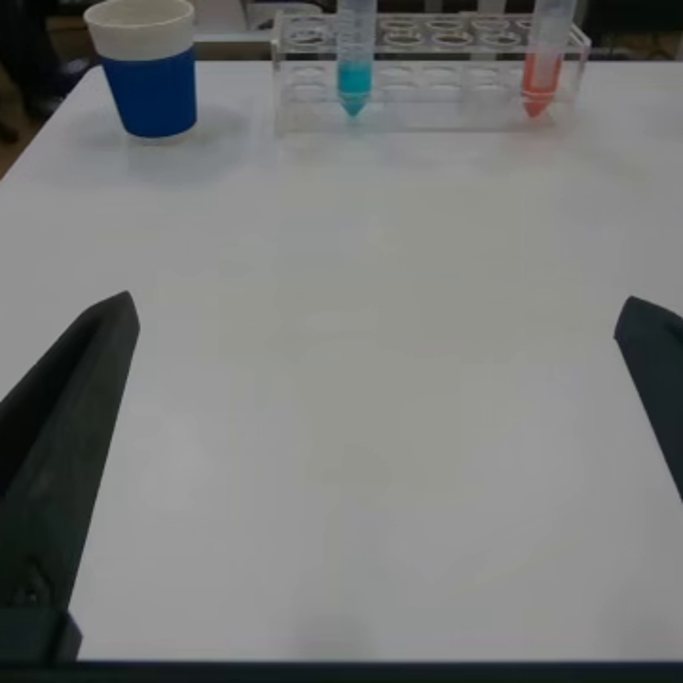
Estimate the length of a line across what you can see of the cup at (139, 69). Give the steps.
Physical size ≈ 6.4 cm
Edge pixels: (104, 70), (193, 69)
Size in the image = sqrt((193 - 104)^2 + (70 - 69)^2) = 89 px
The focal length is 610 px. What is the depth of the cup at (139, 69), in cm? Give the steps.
Distance from the camera = focal length * physical size / size in the image = 610 * 6.4 / 89 = 43.9 cm
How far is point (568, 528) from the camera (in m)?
0.245
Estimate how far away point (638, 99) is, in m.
0.550
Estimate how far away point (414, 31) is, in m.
0.504
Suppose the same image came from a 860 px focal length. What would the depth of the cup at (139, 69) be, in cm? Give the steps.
Distance from the camera = focal length * physical size / size in the image = 860 * 6.4 / 89 = 61.8 cm
